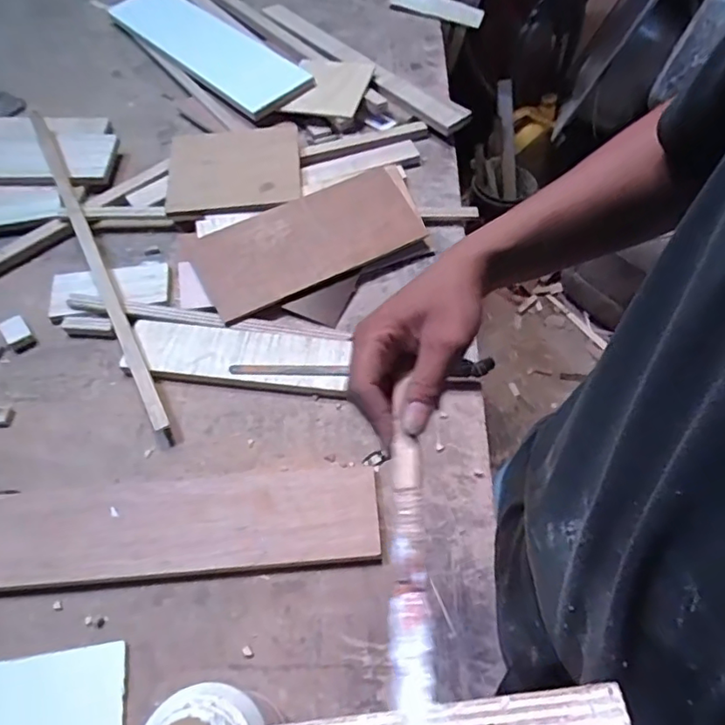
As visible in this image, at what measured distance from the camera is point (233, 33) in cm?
122.2

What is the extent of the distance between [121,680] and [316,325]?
463mm

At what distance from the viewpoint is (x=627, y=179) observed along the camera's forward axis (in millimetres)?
390

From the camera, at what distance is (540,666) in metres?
0.37

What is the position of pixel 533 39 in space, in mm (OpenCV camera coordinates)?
(504, -946, 1691)

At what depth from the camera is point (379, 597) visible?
55.6 cm

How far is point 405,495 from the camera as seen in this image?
0.997ft

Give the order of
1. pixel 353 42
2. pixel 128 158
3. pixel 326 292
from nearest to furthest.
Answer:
pixel 326 292
pixel 128 158
pixel 353 42

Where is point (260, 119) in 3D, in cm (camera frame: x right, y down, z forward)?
(-17.3, -41.2, 97.7)

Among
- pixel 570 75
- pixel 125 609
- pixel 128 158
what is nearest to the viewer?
pixel 125 609

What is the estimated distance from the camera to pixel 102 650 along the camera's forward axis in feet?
1.77

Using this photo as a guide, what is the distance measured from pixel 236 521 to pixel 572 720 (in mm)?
439

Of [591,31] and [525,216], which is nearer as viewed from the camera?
[525,216]

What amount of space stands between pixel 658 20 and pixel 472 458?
1.49 metres

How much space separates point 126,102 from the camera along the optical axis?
1.12 m

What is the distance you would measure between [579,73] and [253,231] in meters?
1.66

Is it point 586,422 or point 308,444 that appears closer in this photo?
point 586,422

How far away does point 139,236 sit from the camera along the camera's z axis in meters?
0.88

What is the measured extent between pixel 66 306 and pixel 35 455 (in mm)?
223

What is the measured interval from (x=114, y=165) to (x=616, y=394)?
3.026 ft

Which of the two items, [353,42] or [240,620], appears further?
[353,42]

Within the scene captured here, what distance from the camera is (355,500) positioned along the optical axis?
59.9cm

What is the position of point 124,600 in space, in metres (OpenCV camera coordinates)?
(-0.247, 0.248, 0.570)
